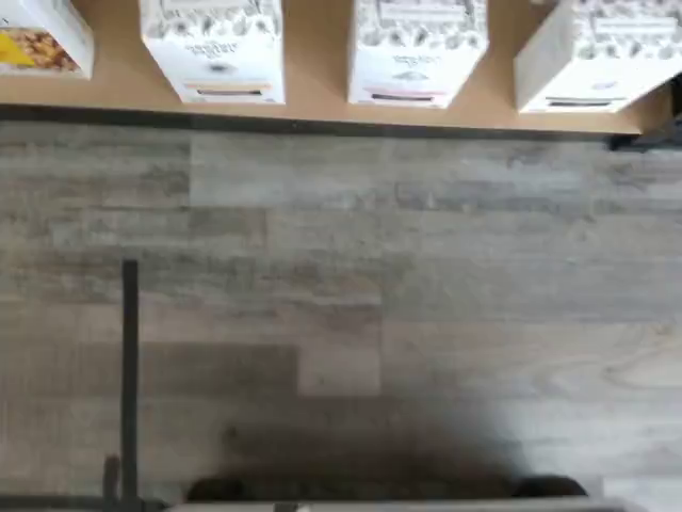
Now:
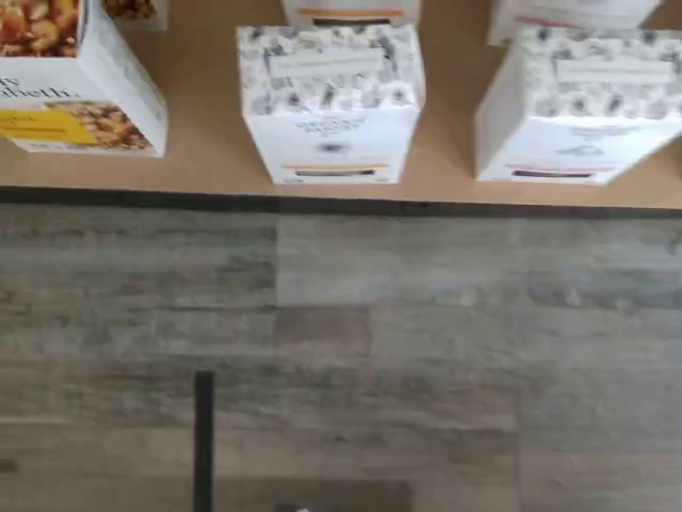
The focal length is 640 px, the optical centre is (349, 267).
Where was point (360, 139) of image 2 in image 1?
[239, 61]
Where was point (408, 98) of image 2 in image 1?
[268, 28]
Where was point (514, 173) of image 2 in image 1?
[372, 96]
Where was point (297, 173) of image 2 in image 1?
[199, 92]
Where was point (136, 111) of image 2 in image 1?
[64, 37]
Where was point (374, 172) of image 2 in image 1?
[261, 92]
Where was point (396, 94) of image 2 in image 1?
[259, 24]
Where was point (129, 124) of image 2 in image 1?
[59, 48]
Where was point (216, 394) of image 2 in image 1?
[140, 278]
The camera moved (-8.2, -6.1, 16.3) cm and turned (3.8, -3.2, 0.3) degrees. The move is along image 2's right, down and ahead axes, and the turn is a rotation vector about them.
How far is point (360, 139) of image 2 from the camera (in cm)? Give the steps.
Match in image 1: (239, 61)
Lens distortion: small
Corrected for the turn = (239, 61) rotated by (-3.8, 3.2, -0.3) degrees = (276, 109)
Parallax in x = 276 - 360 = -84 px
Pixels from centre = 276 - 349 = -73 px
Depth = (focal length * move right - pixels from centre * move ahead) / parallax = (640 * (-8.2) - (-73) * 16.3) / (-84) = (-5248 - (-1189.9)) / (-84) = -4058.1 / (-84) = 48.3 cm
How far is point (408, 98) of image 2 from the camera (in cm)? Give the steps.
Match in image 1: (268, 28)
Lens distortion: small
Corrected for the turn = (268, 28) rotated by (-3.8, 3.2, -0.3) degrees = (304, 77)
Parallax in x = 304 - 408 = -104 px
Pixels from centre = 304 - 349 = -45 px
Depth = (focal length * move right - pixels from centre * move ahead) / parallax = (640 * (-8.2) - (-45) * 16.3) / (-104) = (-5248 - (-733.5)) / (-104) = -4514.5 / (-104) = 43.4 cm
